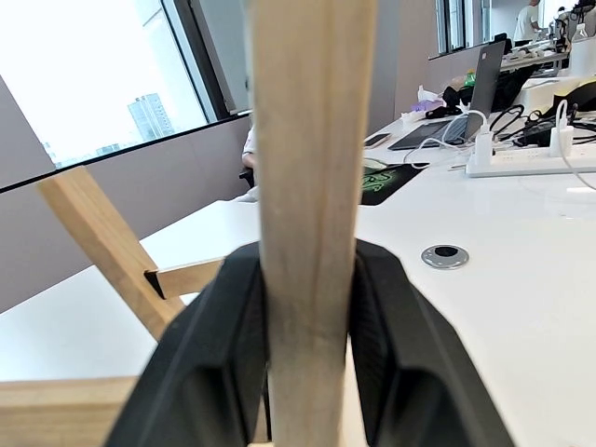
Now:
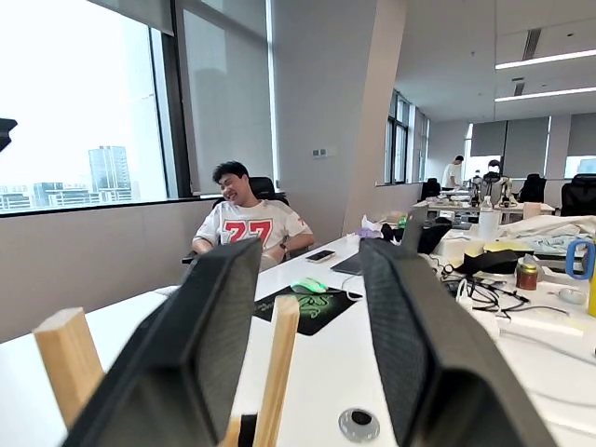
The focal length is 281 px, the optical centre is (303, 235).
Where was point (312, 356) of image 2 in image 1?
[381, 219]
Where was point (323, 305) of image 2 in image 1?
[386, 180]
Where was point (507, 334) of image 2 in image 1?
out of view
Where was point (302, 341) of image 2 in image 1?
[367, 209]
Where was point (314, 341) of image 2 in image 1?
[381, 208]
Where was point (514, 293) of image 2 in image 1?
out of view
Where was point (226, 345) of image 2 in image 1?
on the gripper
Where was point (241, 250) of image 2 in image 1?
on the gripper
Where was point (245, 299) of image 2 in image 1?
on the gripper
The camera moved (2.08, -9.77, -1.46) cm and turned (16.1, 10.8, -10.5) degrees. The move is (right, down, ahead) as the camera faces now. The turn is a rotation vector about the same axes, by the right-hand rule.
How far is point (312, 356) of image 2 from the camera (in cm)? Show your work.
Same point in image 1: (381, 219)
Lens distortion: small
With the camera's turn undone = (381, 219) rotated by (-16.1, -10.8, 10.5) degrees = (322, 308)
Shift in y = 308 − 356 = -48 px
Pixels from centre = 308 − 235 = 73 px
Depth = (focal length × move down − pixels from centre × move ahead) ÷ shift = (281 × (-9.77) − 73 × (-1.46)) ÷ (-48) = (-2745.37 − (-106.58)) ÷ (-48) = -2638.79 ÷ (-48) = 55.0 cm
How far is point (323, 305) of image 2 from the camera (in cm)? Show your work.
Same point in image 1: (386, 180)
Lens distortion: small
With the camera's turn undone = (386, 180) rotated by (-16.1, -10.8, 10.5) degrees = (331, 271)
Shift in y = 271 − 305 = -34 px
Pixels from centre = 271 − 235 = 36 px
Depth = (focal length × move down − pixels from centre × move ahead) ÷ shift = (281 × (-9.77) − 36 × (-1.46)) ÷ (-34) = (-2745.37 − (-52.56)) ÷ (-34) = -2692.81 ÷ (-34) = 79.2 cm
